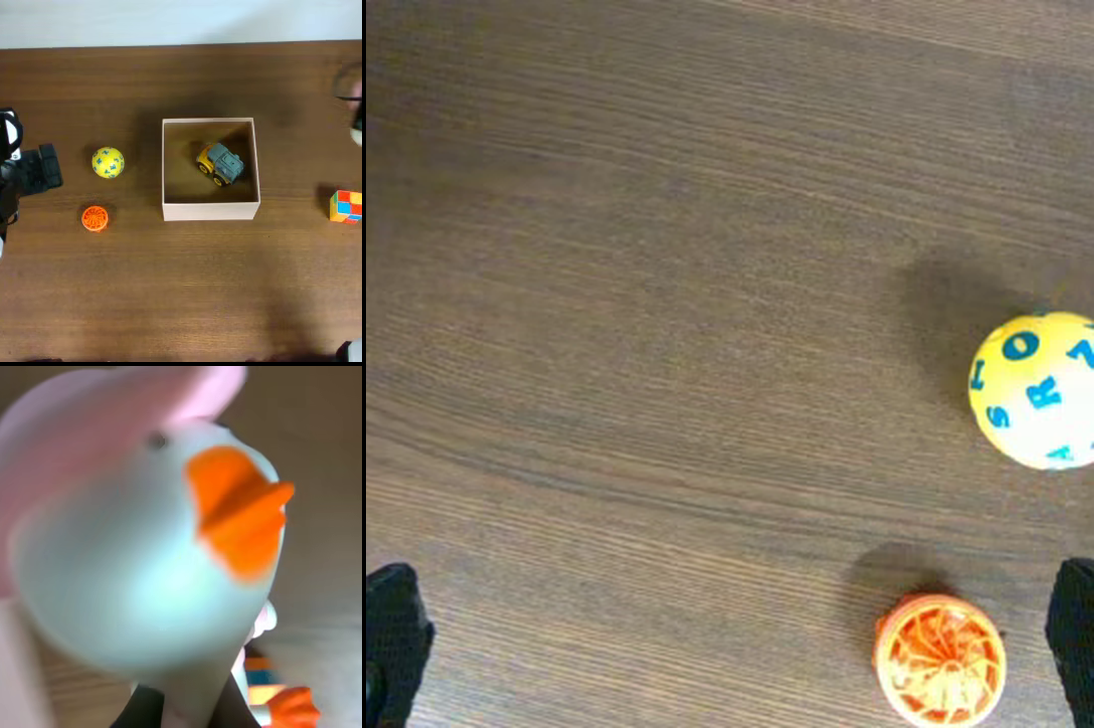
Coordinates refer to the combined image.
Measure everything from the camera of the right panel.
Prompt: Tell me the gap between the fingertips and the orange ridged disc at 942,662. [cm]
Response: ~20.4 cm

